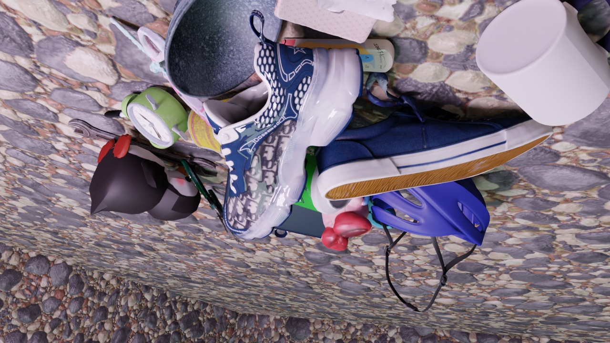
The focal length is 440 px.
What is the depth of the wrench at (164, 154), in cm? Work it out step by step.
Edges: (68, 122), (217, 171)
Physical size across the view ≈ 28.9 cm
Size in the image = √((217 − 68)² + (171 − 122)²) = 157 px
Depth = focal length × physical size ÷ size in the image = 440 × 28.9 ÷ 157 = 81.0 cm
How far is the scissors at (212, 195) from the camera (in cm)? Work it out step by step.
Edges: (181, 159), (238, 240)
Physical size across the view ≈ 19.5 cm
Size in the image = √((238 − 181)² + (240 − 159)²) = 99 px
Depth = focal length × physical size ÷ size in the image = 440 × 19.5 ÷ 99 = 86.7 cm
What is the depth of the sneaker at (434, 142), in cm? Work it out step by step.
Edges: (318, 170), (552, 130)
Physical size across the view ≈ 29.0 cm
Size in the image = √((552 − 318)² + (170 − 130)²) = 237 px
Depth = focal length × physical size ÷ size in the image = 440 × 29.0 ÷ 237 = 53.8 cm
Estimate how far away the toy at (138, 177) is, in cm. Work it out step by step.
Edges: (89, 195), (200, 196)
Physical size across the view ≈ 19.9 cm
Size in the image = √((200 − 89)² + (196 − 195)²) = 111 px
Depth = focal length × physical size ÷ size in the image = 440 × 19.9 ÷ 111 = 78.9 cm
